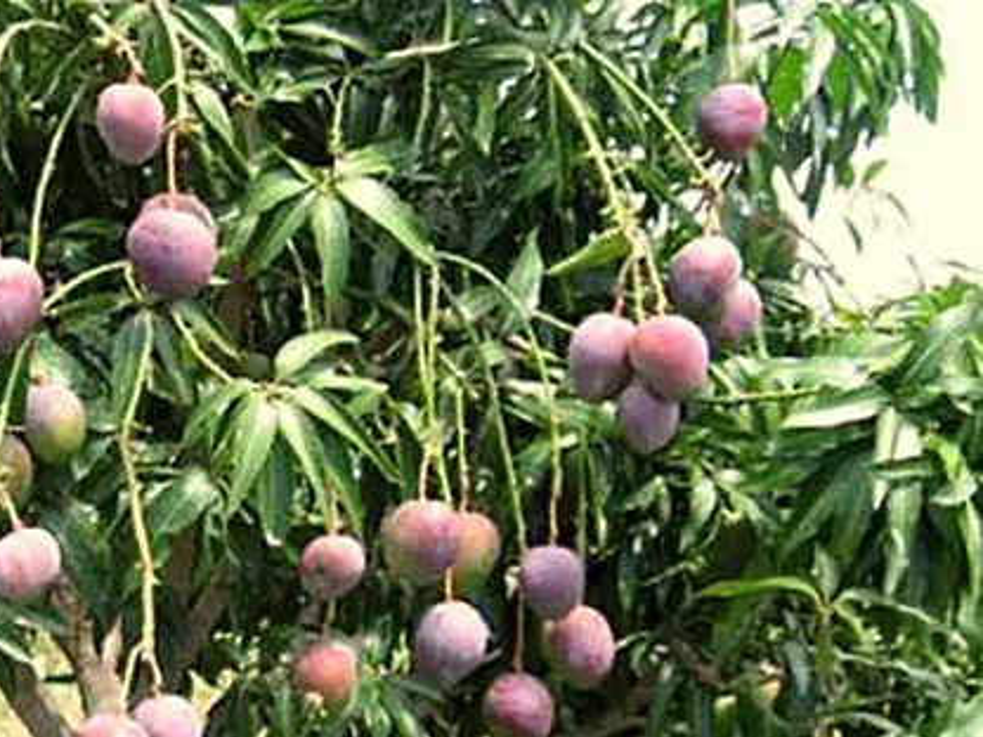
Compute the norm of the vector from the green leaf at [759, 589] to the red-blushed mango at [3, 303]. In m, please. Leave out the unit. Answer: 1.04
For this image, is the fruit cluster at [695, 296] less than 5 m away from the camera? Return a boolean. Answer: true
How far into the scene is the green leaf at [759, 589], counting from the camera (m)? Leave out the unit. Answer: 3.65
